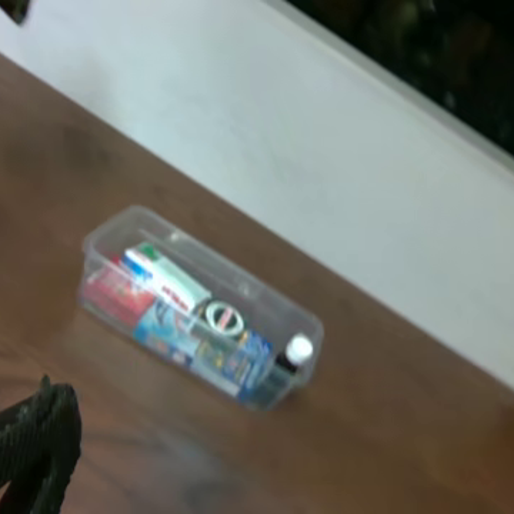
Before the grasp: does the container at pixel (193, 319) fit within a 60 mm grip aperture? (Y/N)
N
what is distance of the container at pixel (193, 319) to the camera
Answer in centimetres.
Roughly 56.7 cm from the viewpoint.
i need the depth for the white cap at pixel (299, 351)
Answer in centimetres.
58.4 cm or so.
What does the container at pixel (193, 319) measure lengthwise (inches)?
12.6 in or so.
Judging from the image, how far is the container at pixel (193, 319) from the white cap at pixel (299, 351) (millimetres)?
137 mm or so.
